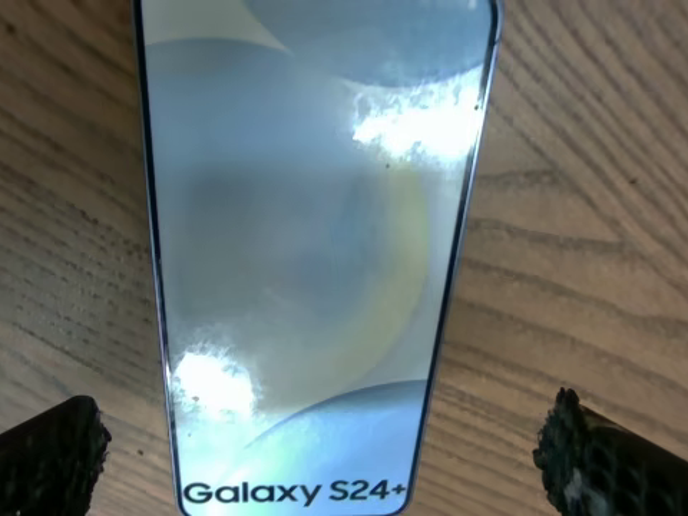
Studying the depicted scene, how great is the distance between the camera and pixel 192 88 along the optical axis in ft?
0.314

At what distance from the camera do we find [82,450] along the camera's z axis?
0.286ft

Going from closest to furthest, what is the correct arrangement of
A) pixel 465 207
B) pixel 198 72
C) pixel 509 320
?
pixel 198 72 < pixel 465 207 < pixel 509 320

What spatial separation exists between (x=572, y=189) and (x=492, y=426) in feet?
0.270

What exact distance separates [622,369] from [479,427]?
0.167 ft

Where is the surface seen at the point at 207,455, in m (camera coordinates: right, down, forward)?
(-0.041, 0.059, 0.138)

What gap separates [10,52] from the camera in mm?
99

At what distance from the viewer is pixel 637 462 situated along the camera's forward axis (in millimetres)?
70

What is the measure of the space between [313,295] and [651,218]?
99mm

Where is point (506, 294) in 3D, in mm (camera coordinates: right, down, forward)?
(48, 11, 138)

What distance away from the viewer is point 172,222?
0.351 feet

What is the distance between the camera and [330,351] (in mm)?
127

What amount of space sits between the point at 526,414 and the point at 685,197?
82 millimetres

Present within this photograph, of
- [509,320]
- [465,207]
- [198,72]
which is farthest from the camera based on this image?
[509,320]

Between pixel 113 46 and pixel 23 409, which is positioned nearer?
pixel 113 46

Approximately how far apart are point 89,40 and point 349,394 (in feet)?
0.359

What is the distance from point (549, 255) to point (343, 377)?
0.069 meters

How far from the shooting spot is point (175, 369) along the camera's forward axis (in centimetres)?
12.5

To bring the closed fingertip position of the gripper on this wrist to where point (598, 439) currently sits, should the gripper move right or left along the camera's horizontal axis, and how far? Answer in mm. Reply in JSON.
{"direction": "right", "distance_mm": 47}

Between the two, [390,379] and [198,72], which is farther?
[390,379]

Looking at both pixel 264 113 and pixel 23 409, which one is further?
pixel 23 409

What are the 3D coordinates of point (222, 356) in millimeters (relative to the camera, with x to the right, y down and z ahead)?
(-33, 26, 124)

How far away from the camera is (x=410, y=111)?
0.104 meters

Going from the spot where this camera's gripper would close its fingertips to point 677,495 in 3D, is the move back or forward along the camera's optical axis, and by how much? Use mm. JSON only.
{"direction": "back", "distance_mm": 33}

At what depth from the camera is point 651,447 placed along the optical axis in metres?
0.072

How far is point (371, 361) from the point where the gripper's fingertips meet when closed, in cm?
3.7

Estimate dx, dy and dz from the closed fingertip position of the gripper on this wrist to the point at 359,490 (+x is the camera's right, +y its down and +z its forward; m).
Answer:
(0.008, 0.041, 0.055)
